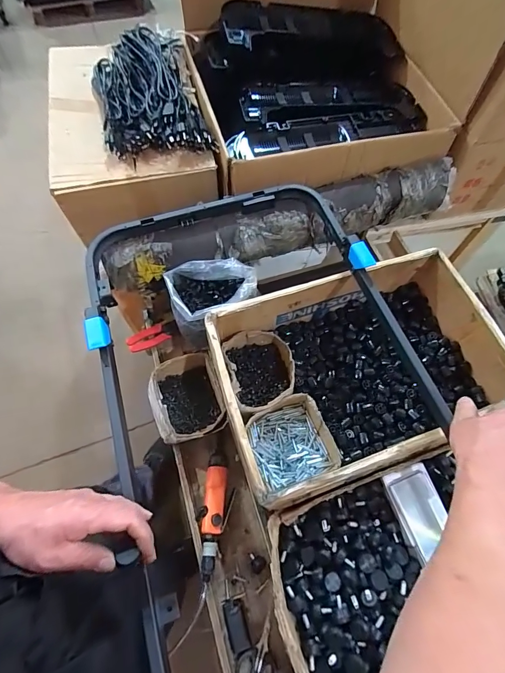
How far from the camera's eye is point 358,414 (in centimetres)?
71.9

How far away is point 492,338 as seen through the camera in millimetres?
664

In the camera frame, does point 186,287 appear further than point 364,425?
Yes

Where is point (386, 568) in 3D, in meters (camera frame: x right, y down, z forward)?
(0.218, 0.374, 0.578)

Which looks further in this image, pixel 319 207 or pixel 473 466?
pixel 319 207

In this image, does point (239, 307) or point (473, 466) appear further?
point (239, 307)

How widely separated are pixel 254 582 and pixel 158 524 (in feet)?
1.605

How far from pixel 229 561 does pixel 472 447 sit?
0.510 metres

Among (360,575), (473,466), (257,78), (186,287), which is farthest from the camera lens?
(257,78)

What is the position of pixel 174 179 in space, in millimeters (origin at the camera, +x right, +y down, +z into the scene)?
(-164, -336, 737)

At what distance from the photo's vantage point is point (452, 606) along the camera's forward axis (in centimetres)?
26.3

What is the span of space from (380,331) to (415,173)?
0.398 meters

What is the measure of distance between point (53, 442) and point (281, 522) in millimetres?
1274

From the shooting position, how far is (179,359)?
2.575 ft

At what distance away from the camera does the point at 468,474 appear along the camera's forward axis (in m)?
0.357

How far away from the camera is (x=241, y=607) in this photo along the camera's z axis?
0.653 meters

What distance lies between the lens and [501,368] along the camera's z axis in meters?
0.661

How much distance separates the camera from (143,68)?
0.769 m

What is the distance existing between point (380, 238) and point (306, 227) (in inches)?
16.16

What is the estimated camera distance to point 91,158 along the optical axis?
2.518 ft

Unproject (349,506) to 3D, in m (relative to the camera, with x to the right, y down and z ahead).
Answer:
(0.173, 0.299, 0.631)

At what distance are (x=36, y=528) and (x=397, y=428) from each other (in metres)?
0.587

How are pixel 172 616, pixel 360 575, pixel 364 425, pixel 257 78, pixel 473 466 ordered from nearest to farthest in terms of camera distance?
pixel 473 466, pixel 172 616, pixel 360 575, pixel 364 425, pixel 257 78
